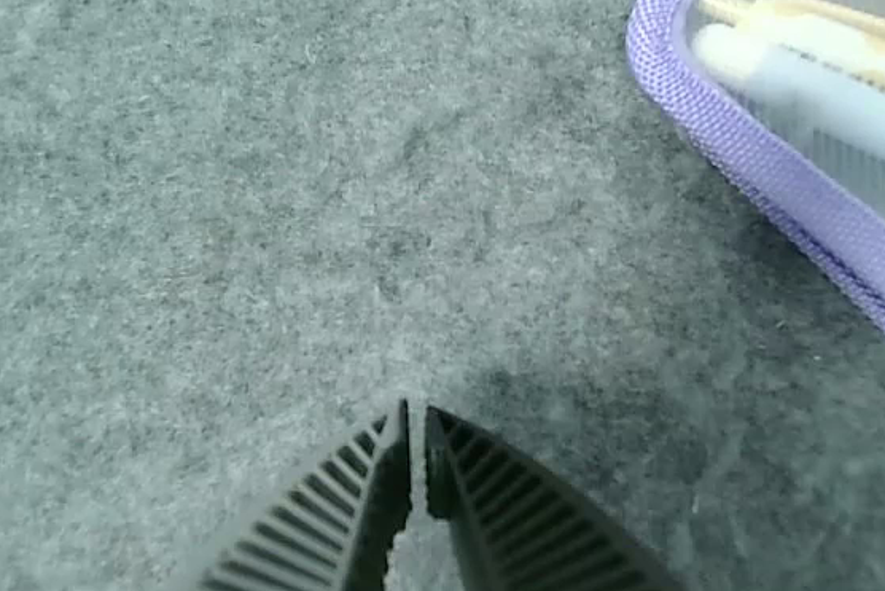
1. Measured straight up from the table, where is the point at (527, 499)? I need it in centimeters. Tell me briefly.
Relative to the table, the height of the point at (527, 499) is 4.5 cm.
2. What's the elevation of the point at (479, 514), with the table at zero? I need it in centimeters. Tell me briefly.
Relative to the table, the height of the point at (479, 514) is 4.8 cm.
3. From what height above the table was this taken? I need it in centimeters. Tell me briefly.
The lens's height over the table is 15.5 cm.
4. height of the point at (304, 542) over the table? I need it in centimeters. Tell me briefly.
Measured up from the table, the point at (304, 542) is at 5.8 cm.
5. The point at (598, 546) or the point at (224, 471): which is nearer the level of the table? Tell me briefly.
The one that's lower is the point at (224, 471).
